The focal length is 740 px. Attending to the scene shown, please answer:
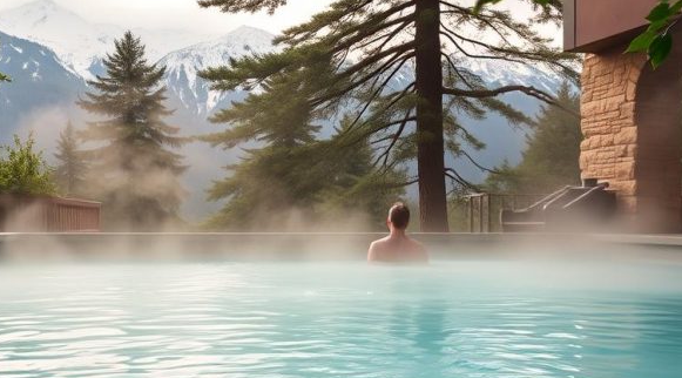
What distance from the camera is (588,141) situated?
44.3 ft

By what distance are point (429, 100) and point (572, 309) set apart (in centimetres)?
1070

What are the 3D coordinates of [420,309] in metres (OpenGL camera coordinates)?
(0.66, -1.01, -6.25)

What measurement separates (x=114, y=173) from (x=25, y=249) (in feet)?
86.3

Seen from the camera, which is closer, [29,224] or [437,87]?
[29,224]

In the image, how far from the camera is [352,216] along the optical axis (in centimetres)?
2881

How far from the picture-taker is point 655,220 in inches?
485

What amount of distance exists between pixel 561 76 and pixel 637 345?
50.0 ft

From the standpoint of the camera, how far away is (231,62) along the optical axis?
58.8 feet

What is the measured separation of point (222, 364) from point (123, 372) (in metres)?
0.53

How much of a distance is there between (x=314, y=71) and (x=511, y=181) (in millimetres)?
7600

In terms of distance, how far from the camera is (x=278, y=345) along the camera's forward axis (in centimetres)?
439

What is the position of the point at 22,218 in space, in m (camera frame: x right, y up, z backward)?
(-5.99, -0.56, -13.36)

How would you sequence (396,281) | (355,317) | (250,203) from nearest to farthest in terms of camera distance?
(355,317), (396,281), (250,203)

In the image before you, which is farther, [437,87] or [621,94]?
[437,87]

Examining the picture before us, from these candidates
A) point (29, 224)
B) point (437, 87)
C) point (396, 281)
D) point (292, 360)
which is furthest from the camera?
point (437, 87)

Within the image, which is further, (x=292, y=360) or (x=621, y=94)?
(x=621, y=94)

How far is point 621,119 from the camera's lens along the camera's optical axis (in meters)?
12.5

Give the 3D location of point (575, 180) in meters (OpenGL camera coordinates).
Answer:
(11.54, 0.39, -38.22)

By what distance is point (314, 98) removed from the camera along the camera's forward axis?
1807 cm

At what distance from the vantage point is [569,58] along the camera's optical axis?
18.2 metres

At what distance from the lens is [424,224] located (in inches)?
657

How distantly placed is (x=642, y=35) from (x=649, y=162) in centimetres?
1161
